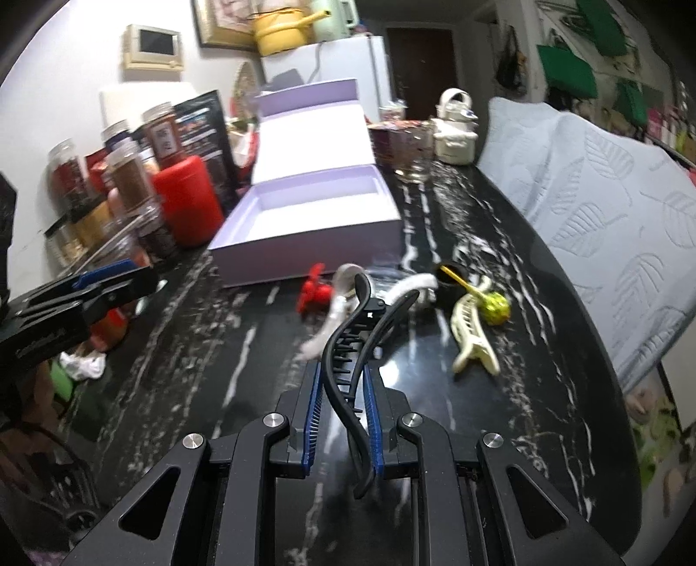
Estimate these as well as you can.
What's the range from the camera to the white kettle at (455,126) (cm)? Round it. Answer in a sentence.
The white kettle at (455,126) sits 49 cm from the camera.
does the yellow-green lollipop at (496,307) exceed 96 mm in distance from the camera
Yes
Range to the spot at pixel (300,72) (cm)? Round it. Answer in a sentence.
In camera coordinates, the spot at pixel (300,72) has a depth of 80 cm.
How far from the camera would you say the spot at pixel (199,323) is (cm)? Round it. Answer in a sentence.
From the lens, the spot at pixel (199,323) is about 28 cm away.
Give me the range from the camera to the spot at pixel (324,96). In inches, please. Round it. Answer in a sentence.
The camera is separated from the spot at pixel (324,96) by 19 in.
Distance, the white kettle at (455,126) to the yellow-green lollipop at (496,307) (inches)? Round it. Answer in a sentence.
From the white kettle at (455,126) to the yellow-green lollipop at (496,307) it is 20 in.
